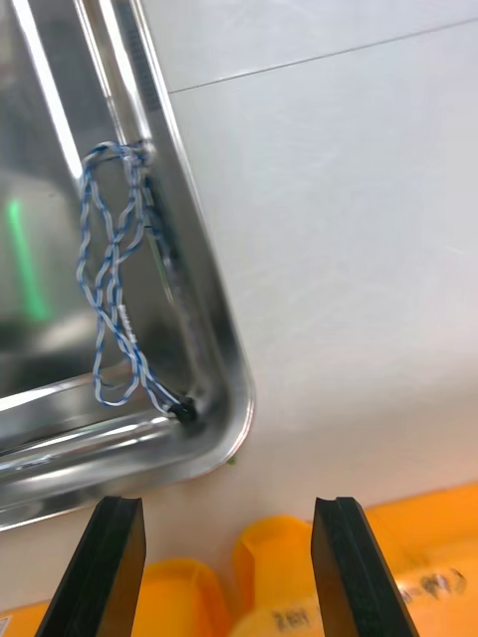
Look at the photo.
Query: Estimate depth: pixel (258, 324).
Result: 8.2 inches
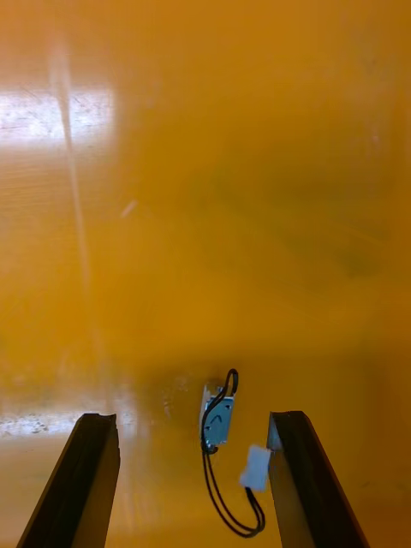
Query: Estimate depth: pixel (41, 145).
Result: 4.2 inches
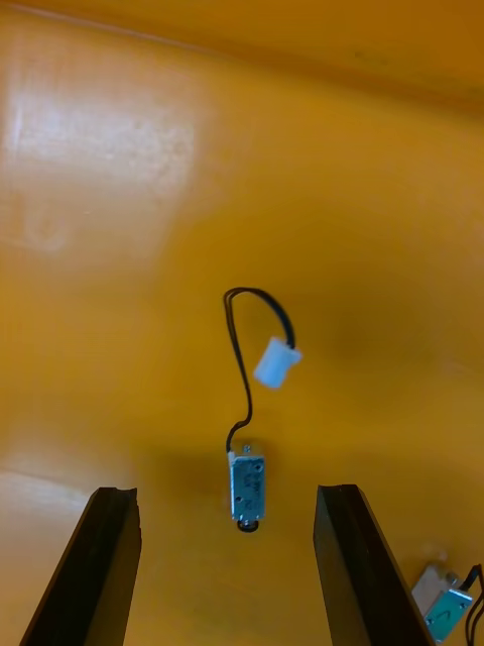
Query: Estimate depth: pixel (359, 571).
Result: 3.0 inches
